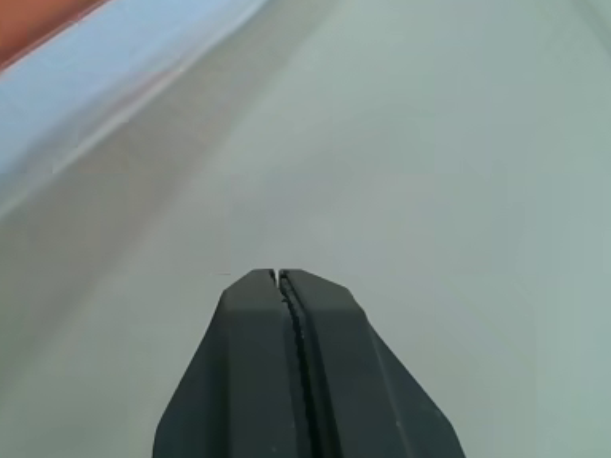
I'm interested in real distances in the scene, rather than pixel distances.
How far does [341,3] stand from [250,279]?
0.444 ft

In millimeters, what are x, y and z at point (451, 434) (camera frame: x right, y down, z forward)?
(15, 22, 68)

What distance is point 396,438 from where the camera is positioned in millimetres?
63

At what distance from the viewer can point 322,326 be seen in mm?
74

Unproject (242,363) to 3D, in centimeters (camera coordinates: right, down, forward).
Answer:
(-0.7, 1.5, 6.8)

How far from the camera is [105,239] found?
0.422 ft

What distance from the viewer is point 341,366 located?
2.72 inches

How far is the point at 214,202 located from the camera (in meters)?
0.152

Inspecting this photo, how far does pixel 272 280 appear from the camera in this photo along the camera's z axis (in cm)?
8.9

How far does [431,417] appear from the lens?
6.9 centimetres

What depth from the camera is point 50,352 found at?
0.373 ft

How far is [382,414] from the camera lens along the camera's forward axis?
0.214 feet

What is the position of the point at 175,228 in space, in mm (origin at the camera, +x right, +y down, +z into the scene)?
(-30, 0, 143)
